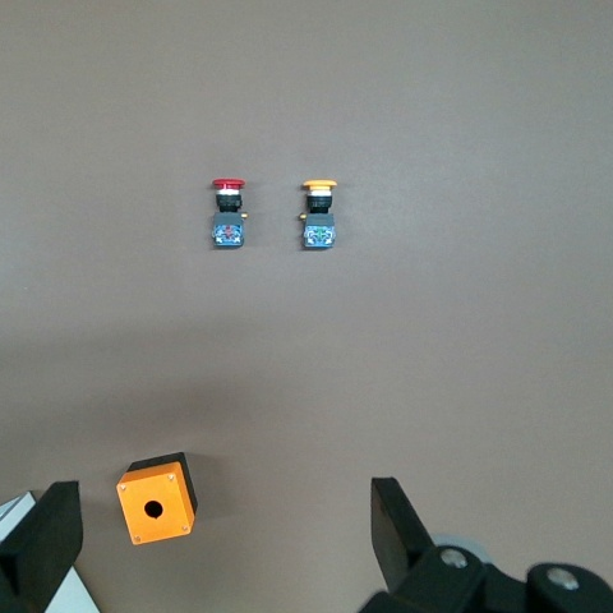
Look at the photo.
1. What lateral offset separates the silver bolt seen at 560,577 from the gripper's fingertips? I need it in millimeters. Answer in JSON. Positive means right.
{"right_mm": 68}
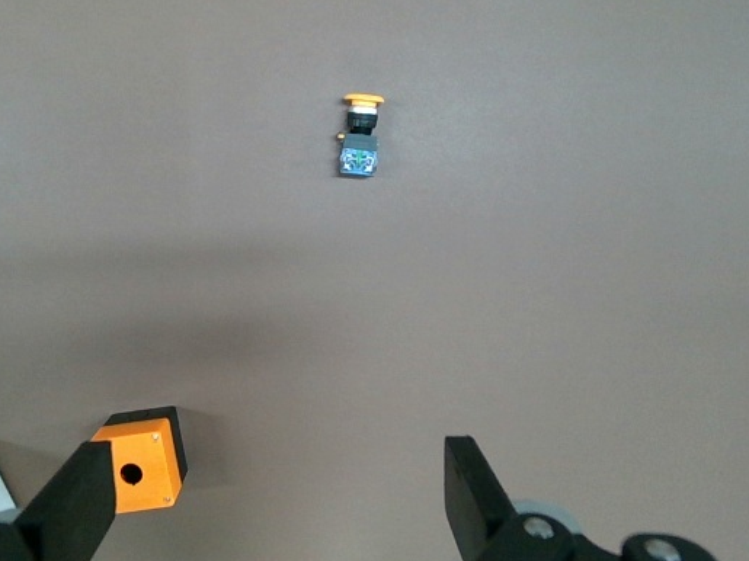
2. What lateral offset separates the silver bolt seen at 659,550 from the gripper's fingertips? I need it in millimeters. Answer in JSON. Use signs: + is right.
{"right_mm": 68}
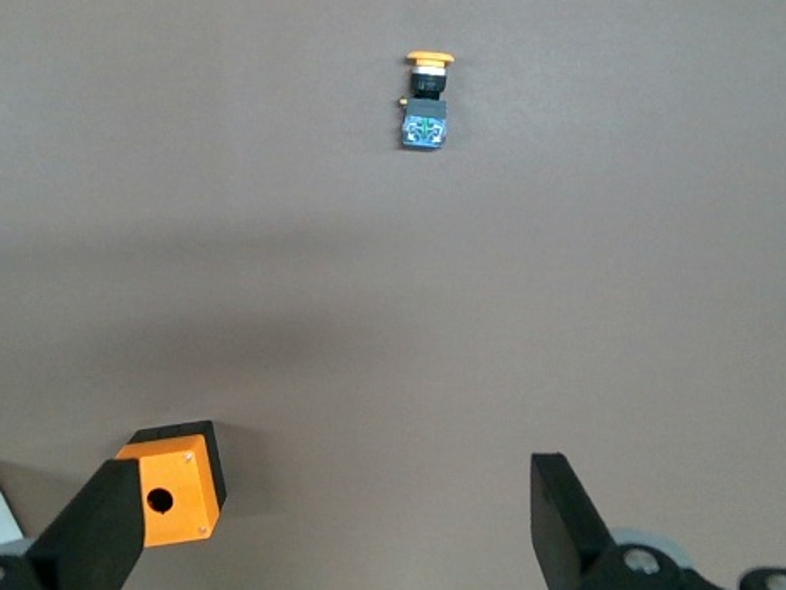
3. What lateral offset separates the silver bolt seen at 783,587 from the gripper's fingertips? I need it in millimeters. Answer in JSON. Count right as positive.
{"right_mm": 68}
